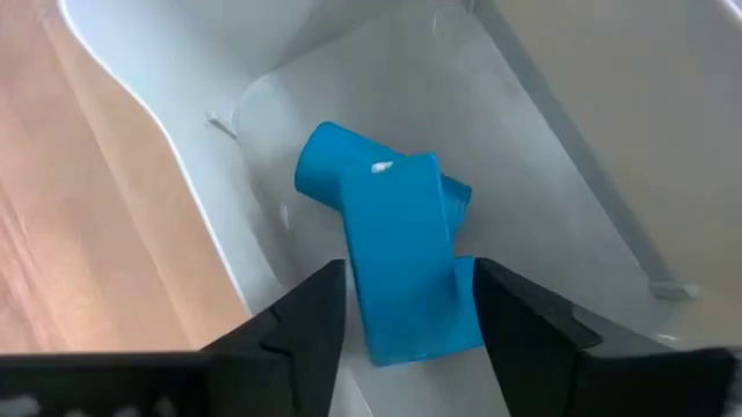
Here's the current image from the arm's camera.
Report fingertip-to-blue block at (413, 284) range.
Answer:
The separation between the fingertips and the blue block at (413, 284) measures 0.4 cm.
